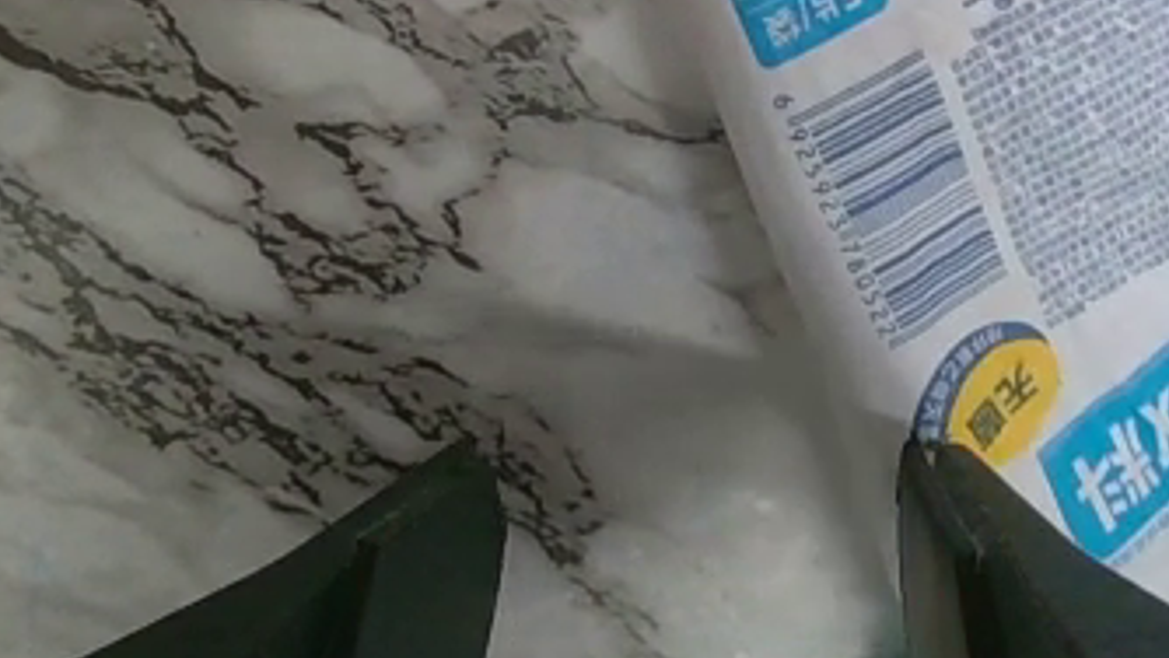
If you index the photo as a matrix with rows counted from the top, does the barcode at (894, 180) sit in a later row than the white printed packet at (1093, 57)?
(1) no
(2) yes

(2) yes

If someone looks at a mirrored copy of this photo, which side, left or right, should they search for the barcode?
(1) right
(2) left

(2) left

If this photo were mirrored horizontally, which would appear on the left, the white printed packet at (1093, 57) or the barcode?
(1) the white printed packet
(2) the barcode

(1) the white printed packet

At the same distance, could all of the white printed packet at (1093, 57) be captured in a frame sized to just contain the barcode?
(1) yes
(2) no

(2) no

